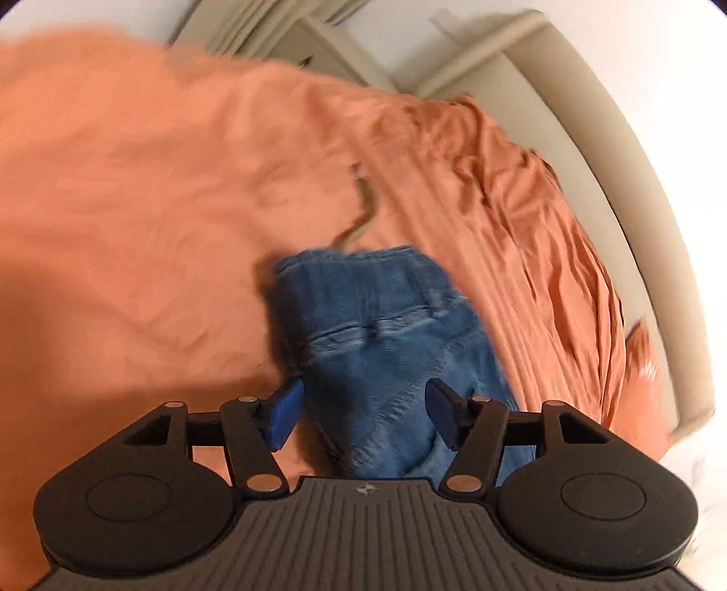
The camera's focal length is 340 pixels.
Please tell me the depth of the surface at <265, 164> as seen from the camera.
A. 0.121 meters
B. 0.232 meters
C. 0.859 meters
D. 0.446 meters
B
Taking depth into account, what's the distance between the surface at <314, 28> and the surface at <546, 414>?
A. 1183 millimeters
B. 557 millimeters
A
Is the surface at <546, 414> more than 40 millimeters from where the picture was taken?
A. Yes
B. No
A
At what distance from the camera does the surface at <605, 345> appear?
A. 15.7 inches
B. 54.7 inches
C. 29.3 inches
C
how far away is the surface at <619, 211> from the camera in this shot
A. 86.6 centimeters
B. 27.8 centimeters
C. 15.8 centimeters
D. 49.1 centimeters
A
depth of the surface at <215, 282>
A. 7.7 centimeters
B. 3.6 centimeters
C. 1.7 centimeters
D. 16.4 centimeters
D
